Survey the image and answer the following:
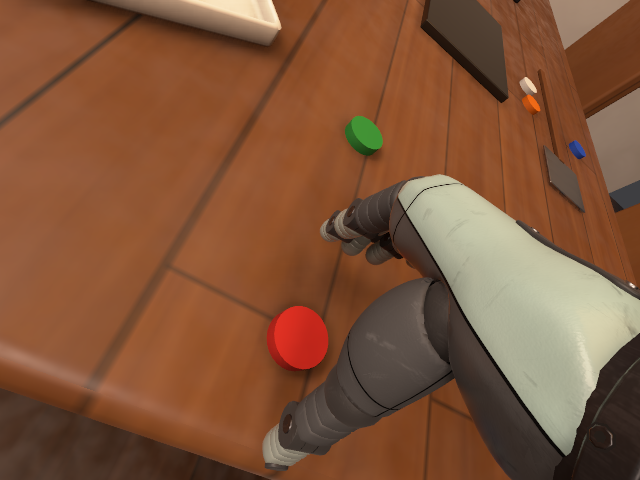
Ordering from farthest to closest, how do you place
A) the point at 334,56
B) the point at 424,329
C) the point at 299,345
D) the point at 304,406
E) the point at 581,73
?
the point at 581,73 → the point at 334,56 → the point at 299,345 → the point at 304,406 → the point at 424,329

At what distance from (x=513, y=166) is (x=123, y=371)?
1.711 ft

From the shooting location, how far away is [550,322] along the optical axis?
0.069 meters

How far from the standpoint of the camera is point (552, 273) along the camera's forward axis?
7.7 cm

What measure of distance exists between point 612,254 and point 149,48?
68.9 cm

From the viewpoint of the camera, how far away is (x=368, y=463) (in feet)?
0.703

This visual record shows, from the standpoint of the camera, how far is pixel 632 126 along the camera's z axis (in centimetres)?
228.8

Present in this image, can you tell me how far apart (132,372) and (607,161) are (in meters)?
3.165

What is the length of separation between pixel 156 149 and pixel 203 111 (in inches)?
1.95

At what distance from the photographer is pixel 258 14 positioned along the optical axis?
0.319 m

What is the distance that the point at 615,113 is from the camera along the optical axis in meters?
2.253

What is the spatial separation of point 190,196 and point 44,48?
11.4cm

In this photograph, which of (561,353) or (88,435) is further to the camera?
(88,435)

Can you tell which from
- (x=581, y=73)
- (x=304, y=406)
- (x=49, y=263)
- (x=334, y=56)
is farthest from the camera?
(x=581, y=73)

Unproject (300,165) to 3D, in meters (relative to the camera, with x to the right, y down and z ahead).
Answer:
(-0.015, -0.057, 0.283)

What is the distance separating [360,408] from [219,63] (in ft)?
0.869

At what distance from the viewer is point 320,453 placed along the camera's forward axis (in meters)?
0.141

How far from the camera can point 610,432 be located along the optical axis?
0.175ft

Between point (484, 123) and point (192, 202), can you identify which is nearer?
point (192, 202)

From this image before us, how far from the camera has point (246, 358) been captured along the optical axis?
0.657ft

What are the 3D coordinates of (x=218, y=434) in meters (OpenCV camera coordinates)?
(-0.050, 0.095, 0.180)

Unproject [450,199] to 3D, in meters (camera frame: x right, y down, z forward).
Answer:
(0.041, -0.013, 0.115)

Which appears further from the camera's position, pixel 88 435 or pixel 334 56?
pixel 88 435
